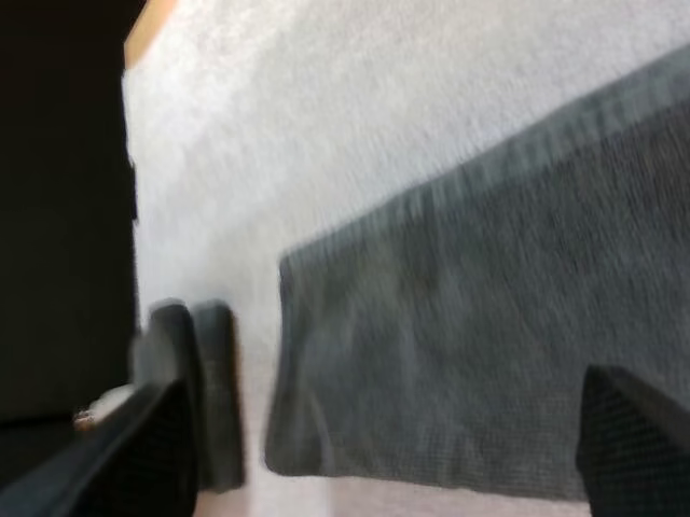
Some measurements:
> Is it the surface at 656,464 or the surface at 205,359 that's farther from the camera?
The surface at 205,359
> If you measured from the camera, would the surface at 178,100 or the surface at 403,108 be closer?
The surface at 403,108
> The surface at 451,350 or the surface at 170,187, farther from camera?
The surface at 170,187
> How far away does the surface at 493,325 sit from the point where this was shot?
29.2 centimeters
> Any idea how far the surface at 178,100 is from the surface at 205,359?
27.2 centimeters
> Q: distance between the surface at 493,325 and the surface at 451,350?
3.0 centimeters
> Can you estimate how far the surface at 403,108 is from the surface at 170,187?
36.9 centimeters
